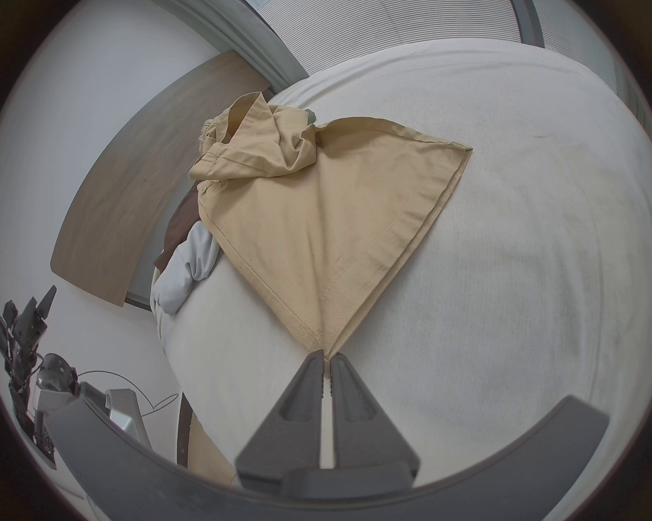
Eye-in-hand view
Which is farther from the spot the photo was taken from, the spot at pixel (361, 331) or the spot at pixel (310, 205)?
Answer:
the spot at pixel (310, 205)
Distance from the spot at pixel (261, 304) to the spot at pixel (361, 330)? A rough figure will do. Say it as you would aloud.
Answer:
eleven centimetres
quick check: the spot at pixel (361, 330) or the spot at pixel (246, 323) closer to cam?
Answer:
the spot at pixel (361, 330)
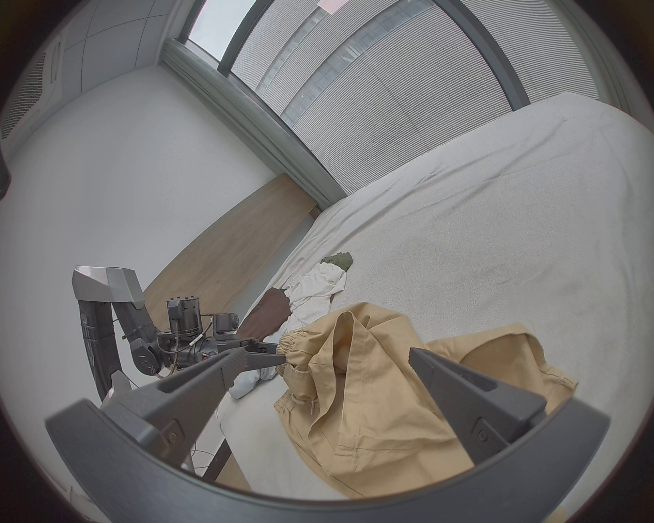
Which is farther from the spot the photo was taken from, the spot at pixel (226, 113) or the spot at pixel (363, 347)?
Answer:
the spot at pixel (226, 113)
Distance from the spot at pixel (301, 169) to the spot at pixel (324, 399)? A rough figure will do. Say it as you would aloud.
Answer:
one hundred thirty-eight centimetres
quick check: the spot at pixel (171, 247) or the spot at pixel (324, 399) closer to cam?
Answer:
the spot at pixel (324, 399)
